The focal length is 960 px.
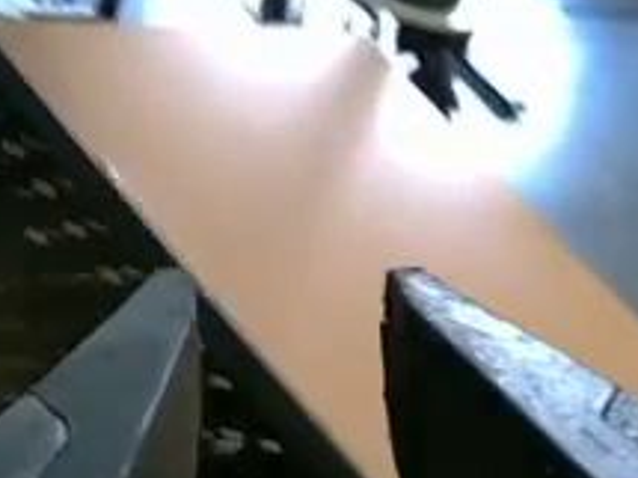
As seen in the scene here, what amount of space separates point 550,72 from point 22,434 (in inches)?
147.44

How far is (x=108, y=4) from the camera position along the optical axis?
8.616 ft

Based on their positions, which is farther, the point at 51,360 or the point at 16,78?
the point at 51,360

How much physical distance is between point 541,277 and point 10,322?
36.95 inches

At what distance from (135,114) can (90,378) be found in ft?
3.951

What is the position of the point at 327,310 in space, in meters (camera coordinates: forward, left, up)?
(1.066, -0.006, -0.075)

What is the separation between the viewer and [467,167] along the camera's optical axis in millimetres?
1400

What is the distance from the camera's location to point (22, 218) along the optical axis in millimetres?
366

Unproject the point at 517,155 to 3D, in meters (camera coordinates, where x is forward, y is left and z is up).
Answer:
(3.077, -0.607, 0.265)

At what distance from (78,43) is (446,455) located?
1344mm

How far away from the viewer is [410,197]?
1298 mm

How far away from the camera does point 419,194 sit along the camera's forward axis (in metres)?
1.310

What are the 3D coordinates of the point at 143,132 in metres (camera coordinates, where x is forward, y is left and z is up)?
(1.223, 0.228, 0.138)

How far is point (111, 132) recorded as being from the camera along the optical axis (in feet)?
3.938

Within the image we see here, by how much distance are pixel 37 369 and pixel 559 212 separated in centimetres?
262.0

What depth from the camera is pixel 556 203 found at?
2919 mm

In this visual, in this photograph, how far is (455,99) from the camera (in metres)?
3.224

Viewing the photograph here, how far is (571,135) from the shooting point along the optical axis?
330.5 cm

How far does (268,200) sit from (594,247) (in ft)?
5.927
